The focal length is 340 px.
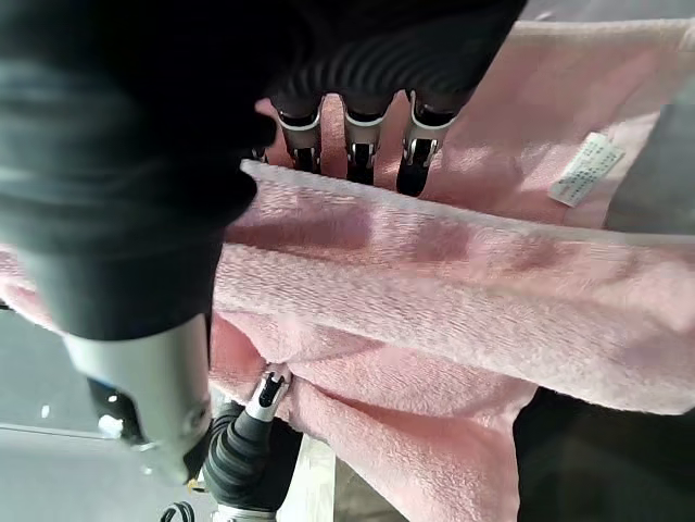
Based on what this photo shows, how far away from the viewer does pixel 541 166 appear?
0.586 feet

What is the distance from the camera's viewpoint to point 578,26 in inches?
5.00

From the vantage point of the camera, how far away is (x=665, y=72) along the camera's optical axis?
142 mm

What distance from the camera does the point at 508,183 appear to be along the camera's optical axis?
0.181 meters

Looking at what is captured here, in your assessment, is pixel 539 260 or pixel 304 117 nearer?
pixel 304 117

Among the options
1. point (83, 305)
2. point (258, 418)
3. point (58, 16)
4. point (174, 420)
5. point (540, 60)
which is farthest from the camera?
point (258, 418)

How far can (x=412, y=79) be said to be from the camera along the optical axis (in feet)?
0.270

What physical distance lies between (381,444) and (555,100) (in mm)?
201

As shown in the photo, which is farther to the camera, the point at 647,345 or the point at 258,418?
the point at 258,418

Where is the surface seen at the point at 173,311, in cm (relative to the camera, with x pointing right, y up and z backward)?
(-2.8, -0.7, -6.2)

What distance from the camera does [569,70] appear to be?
0.470 feet

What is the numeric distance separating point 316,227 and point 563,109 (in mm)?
133

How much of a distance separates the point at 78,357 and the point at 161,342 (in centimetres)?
1.6

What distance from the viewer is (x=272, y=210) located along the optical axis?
0.433ft

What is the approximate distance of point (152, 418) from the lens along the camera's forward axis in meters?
0.074

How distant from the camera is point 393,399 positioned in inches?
8.30

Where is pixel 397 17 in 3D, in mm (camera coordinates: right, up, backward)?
(12, 46, -61)

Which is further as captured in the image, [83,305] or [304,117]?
[304,117]

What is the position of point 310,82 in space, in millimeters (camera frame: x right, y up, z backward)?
(-5, 43, -77)

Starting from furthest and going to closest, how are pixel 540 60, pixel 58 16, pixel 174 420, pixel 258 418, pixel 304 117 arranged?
pixel 258 418 → pixel 540 60 → pixel 304 117 → pixel 174 420 → pixel 58 16

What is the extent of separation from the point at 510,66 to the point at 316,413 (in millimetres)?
209

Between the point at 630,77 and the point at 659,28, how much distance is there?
0.93 inches

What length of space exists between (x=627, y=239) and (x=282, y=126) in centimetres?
16.3
